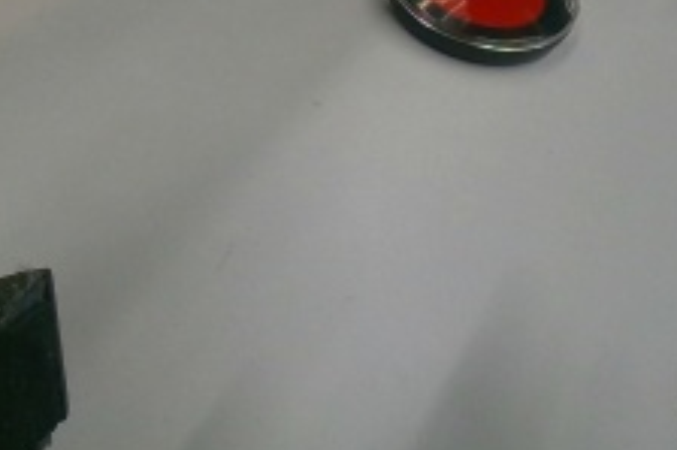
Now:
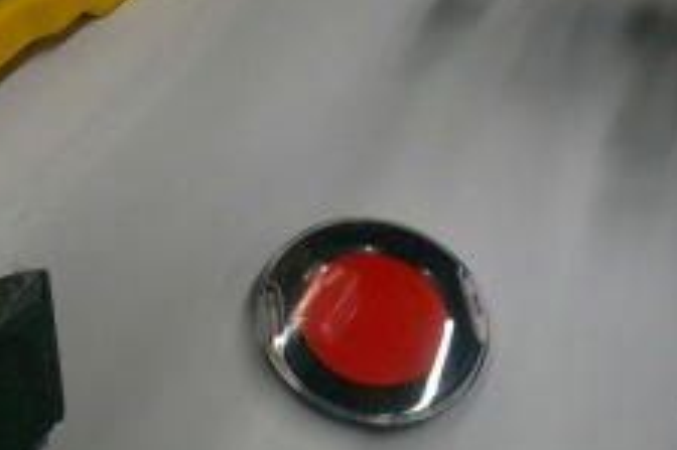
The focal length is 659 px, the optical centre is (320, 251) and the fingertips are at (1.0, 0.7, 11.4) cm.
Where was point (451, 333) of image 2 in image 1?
[547, 4]
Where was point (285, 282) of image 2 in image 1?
out of view
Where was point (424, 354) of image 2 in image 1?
[522, 15]
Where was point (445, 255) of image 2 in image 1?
out of view
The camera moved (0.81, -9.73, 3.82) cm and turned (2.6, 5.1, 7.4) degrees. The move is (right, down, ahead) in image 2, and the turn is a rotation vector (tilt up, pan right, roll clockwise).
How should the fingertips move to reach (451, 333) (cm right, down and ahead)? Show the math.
In image 1: (547, 4)
Lens distortion: small
Without the rotation = (547, 4) rotated by (-2.6, -5.1, -7.4) degrees = (450, 21)
Shift in y = 21 − 333 = -312 px
Pixels from centre = 21 − 251 = -230 px
Depth = (focal length × move down − pixels from centre × move ahead) / shift = (659 × (-9.73) − (-230) × 3.82) / (-312) = (-6412.07 − (-878.6)) / (-312) = -5533.47 / (-312) = 17.7 cm
Right of the camera = (x − centre x) × depth / focal length = (451 − 320) × 17.7 / 659 = 3.5 cm
Down from the camera = (y − centre y) × depth / focal length = (333 − 251) × 17.7 / 659 = 2.2 cm
From the fingertips = (right, down, depth) − fingertips = (3.5, 2.2, 17.7) − (1.0, 0.7, 11.4) = (2.5, 1.5, 6.3) cm
Is that point where the fingertips would close? no
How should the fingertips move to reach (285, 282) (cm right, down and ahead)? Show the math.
In image 1: out of view, so can't triangulate
Estimated depth ≈ 17.9 cm
Right of the camera = (x − centre x) × depth / focal length = (285 − 320) × 17.9 / 659 = -1.0 cm
Down from the camera = (y − centre y) × depth / focal length = (282 − 251) × 17.9 / 659 = 0.8 cm
From the fingertips = (right, down, depth) − fingertips = (-1.0, 0.8, 17.9) − (1.0, 0.7, 11.4) = (-2.0, 0.1, 6.5) cm
Is that point where the fingertips would close? no
